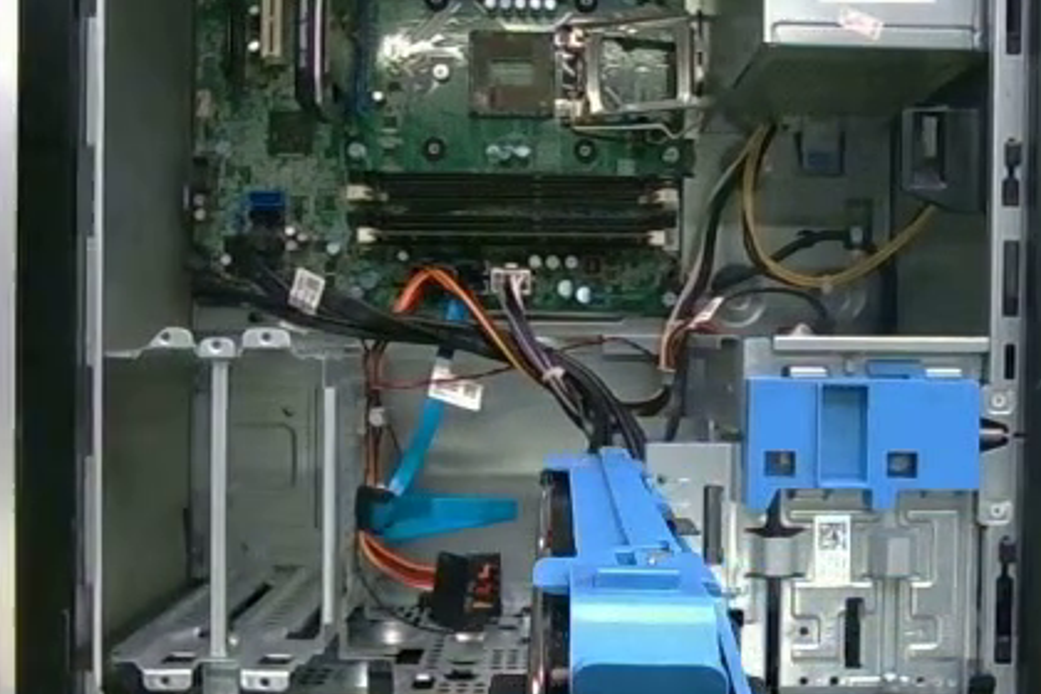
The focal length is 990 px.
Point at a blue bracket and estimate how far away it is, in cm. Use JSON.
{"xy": [891, 430], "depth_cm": 34.0}
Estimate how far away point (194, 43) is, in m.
0.485
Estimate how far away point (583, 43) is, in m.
0.487
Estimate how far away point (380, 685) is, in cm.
34.1
